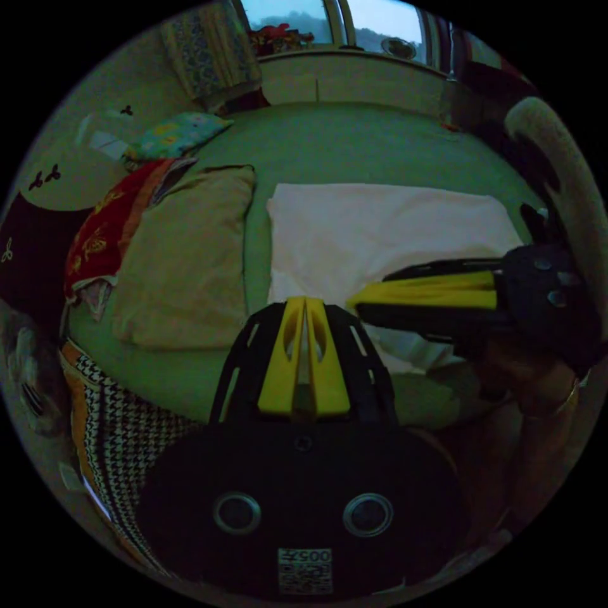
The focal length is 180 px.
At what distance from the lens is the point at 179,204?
0.321 metres

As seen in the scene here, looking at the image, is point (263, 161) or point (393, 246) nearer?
point (393, 246)

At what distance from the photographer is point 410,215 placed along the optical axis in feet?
0.982

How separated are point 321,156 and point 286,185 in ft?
0.644

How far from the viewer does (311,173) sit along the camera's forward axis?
1.248ft

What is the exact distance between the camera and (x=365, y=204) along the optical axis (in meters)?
0.314

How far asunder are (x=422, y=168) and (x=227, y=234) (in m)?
0.584

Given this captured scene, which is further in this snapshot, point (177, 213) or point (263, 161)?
point (263, 161)

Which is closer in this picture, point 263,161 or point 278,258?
point 278,258

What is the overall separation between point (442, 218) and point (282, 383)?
43.6 centimetres

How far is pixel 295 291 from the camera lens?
26.8 centimetres

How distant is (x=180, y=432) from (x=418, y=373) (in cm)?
89.0

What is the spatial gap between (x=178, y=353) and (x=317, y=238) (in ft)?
1.109

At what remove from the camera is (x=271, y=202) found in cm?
34.1

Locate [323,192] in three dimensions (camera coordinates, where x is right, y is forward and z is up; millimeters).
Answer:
(35, 340, 256)

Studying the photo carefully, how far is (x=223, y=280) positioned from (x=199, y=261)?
63 millimetres

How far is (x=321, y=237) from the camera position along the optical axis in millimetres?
297

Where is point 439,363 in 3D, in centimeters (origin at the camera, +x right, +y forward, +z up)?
(20.5, 22.4, -8.2)

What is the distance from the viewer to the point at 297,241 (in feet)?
0.983

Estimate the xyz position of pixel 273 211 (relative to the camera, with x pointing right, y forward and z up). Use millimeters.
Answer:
(-68, 329, 202)

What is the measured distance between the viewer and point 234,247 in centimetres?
30.5
